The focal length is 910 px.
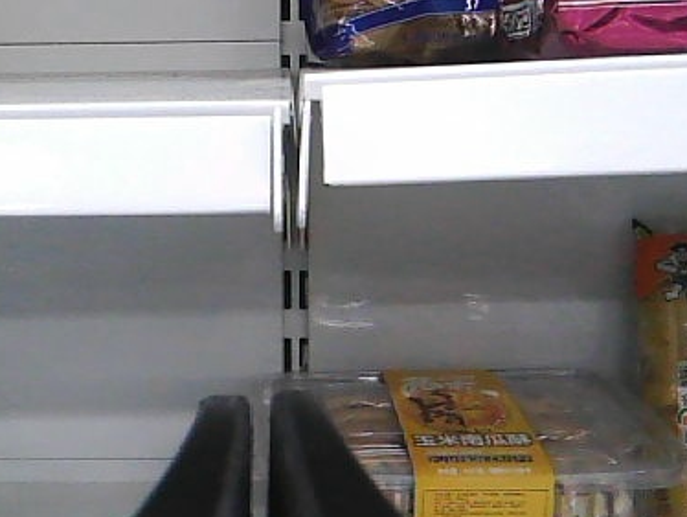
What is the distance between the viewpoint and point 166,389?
634 mm

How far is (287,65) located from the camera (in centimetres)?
59.8

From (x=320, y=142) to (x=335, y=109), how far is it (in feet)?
0.043

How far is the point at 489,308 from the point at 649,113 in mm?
386

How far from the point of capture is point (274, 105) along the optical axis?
10.32 inches

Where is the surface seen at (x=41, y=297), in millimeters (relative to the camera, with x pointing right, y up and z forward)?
(-209, -27, 616)

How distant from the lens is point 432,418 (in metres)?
0.536

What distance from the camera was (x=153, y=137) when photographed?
0.840ft

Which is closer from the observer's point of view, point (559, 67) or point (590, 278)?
point (559, 67)

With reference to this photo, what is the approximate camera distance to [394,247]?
2.030 feet

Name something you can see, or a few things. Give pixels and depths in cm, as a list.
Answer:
- yellow label (476, 466): 48.5 cm

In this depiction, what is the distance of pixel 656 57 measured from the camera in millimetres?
256

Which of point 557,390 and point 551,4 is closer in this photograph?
point 551,4

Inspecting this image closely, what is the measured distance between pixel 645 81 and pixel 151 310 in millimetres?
434

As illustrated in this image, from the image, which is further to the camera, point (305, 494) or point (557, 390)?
point (557, 390)

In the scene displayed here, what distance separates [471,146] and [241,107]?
0.216 ft

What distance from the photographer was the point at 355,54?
48.8 centimetres

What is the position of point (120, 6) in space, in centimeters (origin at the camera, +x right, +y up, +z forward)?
(-14.4, 16.3, 57.5)
